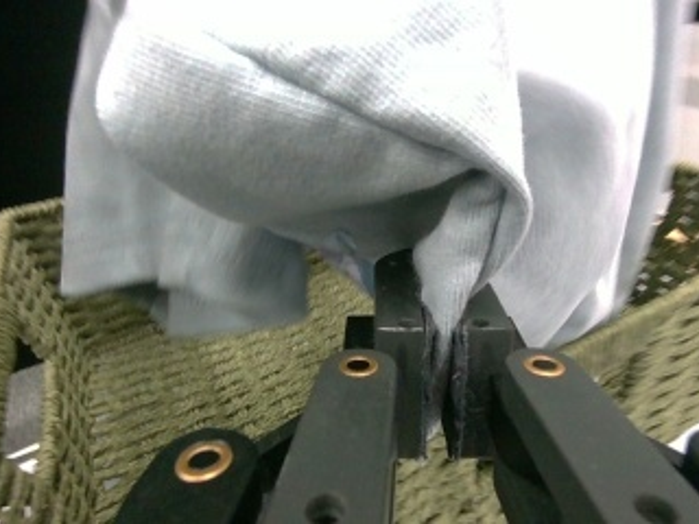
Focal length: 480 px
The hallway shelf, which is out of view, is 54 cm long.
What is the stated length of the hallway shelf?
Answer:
The hallway shelf is stated to be 54 cm long.
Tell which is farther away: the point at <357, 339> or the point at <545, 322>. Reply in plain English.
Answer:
The point at <545, 322> is farther.
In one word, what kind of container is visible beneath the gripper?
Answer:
Basket
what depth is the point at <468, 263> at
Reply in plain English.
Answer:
Maybe 8.6 centimeters.
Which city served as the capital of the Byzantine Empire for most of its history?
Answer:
Constantinople served as the capital of the Byzantine Empire for most of its history.
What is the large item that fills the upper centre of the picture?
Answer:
A pale, light-coloured cloth
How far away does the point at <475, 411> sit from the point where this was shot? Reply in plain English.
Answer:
Maybe 8.0 centimeters.
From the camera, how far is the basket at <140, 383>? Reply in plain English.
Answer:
The basket at <140, 383> sits about 31.9 centimeters away.
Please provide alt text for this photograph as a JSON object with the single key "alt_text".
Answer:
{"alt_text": "A black robotic gripper holding a pale fabric above a woven green container."}
